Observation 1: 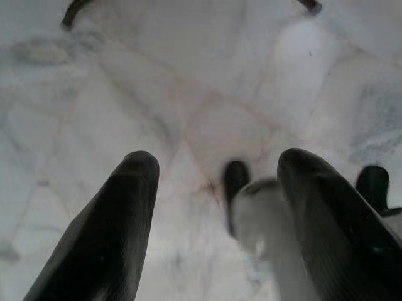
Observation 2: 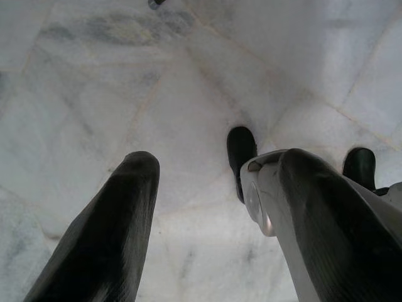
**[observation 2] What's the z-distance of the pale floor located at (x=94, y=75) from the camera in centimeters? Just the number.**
63.1

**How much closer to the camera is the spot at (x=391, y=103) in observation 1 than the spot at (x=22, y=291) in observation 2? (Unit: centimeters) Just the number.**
9.4

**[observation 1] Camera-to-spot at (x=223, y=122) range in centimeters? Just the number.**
64.0

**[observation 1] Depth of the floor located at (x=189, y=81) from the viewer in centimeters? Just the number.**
64.2

